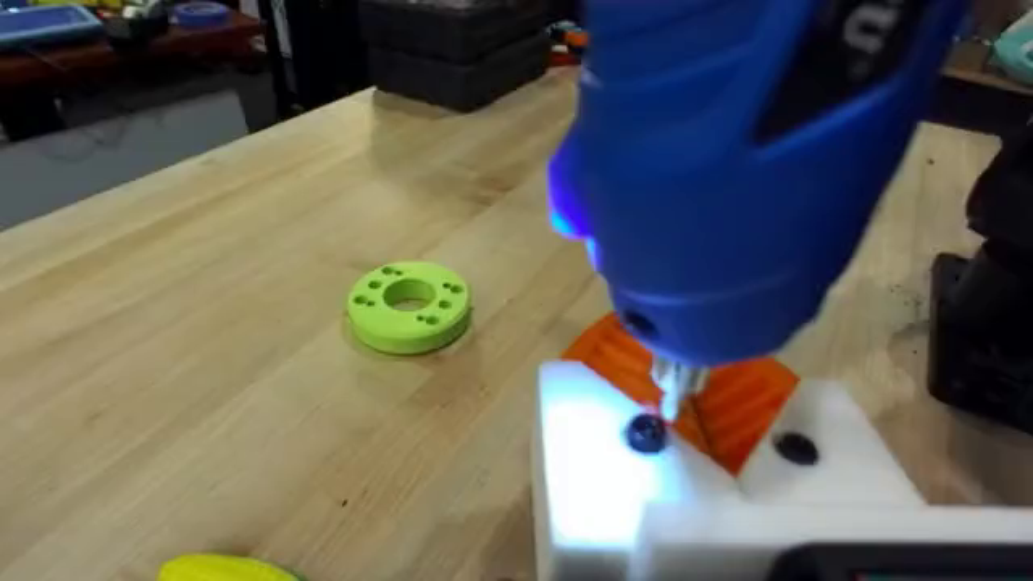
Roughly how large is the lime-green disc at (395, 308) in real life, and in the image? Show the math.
True size ≈ 8.8 cm
Edge pixels: (346, 308), (470, 308)
Size in the image = 470 − 346 = 124 px
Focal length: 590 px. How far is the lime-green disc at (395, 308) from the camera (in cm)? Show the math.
Distance = focal length × true size / size in the image = 590 × 8.8 / 124 = 41.9 cm
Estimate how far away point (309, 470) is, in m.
0.333
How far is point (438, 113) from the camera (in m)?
0.764
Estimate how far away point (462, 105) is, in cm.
75.9
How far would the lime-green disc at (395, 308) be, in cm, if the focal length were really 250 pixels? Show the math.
Distance = focal length × true size / size in the image = 250 × 8.8 / 124 = 17.7 cm
